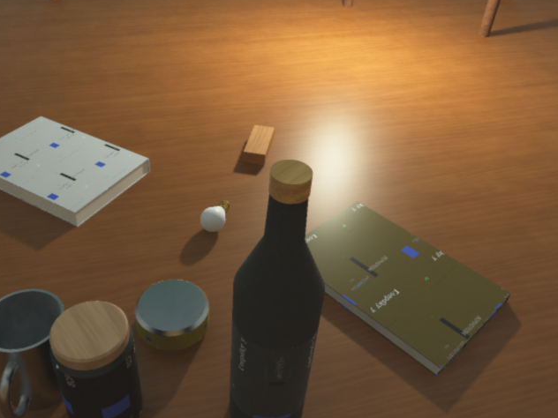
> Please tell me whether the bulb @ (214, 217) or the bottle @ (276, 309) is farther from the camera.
bulb
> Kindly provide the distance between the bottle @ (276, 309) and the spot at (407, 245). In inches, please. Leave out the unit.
15.1
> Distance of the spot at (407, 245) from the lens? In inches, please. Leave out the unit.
29.9
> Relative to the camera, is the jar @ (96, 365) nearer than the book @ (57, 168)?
yep
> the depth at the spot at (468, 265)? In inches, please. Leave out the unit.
30.0
